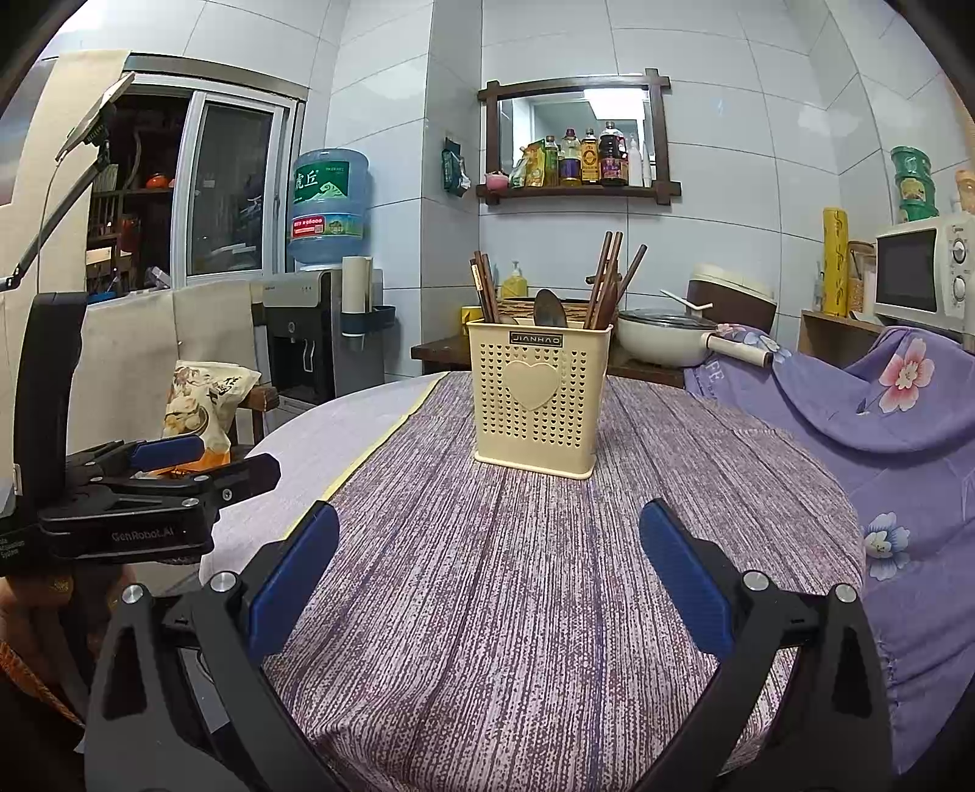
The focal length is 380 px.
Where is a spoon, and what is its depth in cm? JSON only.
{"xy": [549, 314], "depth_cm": 39.7}
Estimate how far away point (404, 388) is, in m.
0.694
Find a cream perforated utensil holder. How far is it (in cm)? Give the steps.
Position in the image: (536, 378)
Edge pixels: (474, 387), (599, 403)
Size in the image = sqrt((599 - 474)^2 + (403 - 387)^2) = 126 px
Real size: about 13.1 cm
Depth = focal length * real size / size in the image = 380 * 13.1 / 126 = 39.5 cm
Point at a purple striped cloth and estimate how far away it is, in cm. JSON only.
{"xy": [489, 630], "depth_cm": 19.5}
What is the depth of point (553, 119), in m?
1.188
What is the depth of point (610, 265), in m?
0.370
